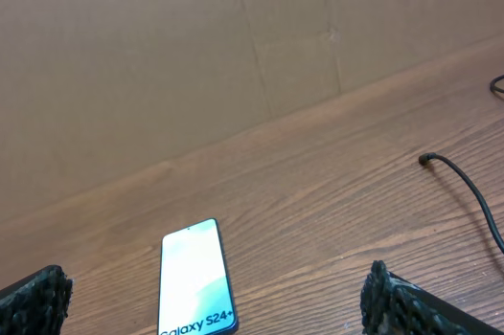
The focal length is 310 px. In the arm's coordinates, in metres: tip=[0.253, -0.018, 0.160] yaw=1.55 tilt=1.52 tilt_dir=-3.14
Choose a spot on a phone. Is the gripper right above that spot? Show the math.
Phone: pixel (196, 314)
Spot straight below the gripper: below the image
Error right in the image ≈ -0.074 m
Error up in the image ≈ 0.117 m
Image right, in the arm's axes = (cos(yaw), sin(yaw)) = (cos(1.55), sin(1.55)) = (0.021, 1.000)
Image up, in the arm's axes = (-sin(yaw), cos(yaw)) = (-1.000, 0.021)
Move = error right * image right + error up * image up = -0.074 * (0.021, 1.000) + 0.117 * (-1.000, 0.021) = (-0.119, -0.072) m
New position = tip + move = (0.253, -0.018) + (-0.119, -0.072) = (0.134, -0.090) m
Length of the move = sqrt((-0.119)^2 + (-0.072)^2) = 0.139 m
Lined up (within 0.02 m)? 0.139 >= 0.02, so no
